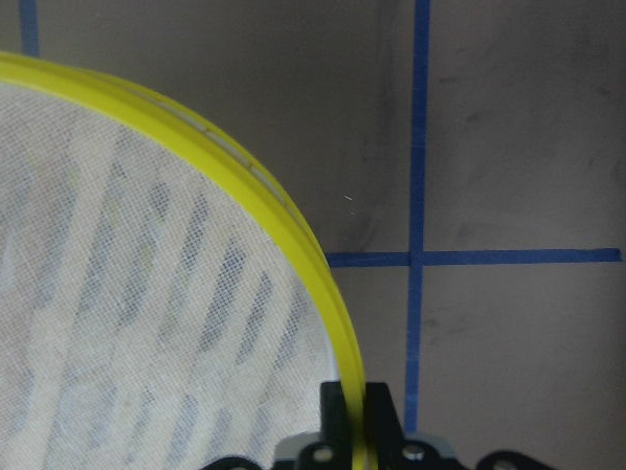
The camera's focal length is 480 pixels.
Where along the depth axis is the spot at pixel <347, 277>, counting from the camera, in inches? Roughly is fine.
I'd say 13 inches.
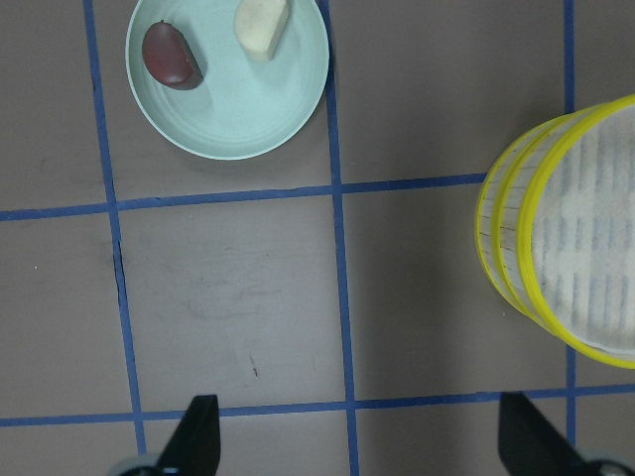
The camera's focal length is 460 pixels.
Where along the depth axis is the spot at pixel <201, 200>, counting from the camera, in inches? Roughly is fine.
I'd say 19 inches.
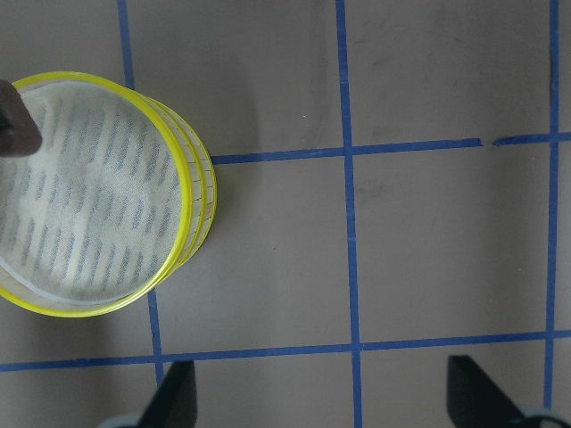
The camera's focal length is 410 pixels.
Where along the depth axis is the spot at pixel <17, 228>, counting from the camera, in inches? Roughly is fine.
I'd say 16 inches.
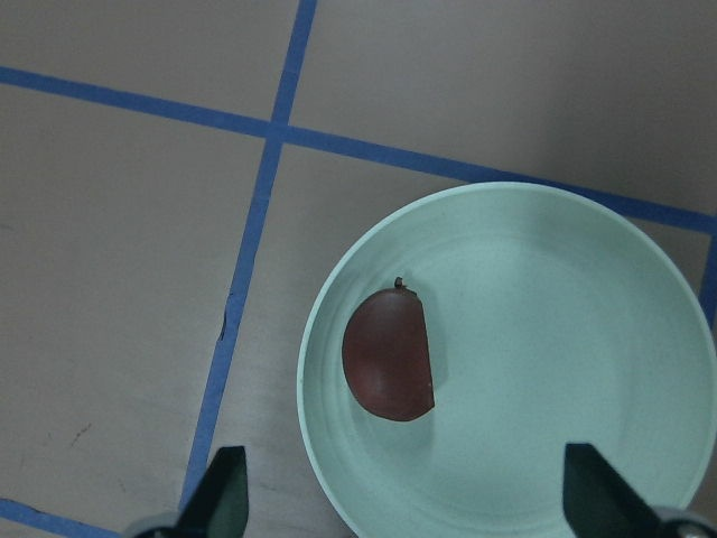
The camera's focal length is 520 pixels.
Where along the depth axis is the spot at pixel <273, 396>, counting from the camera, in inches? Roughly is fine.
I'd say 11 inches.
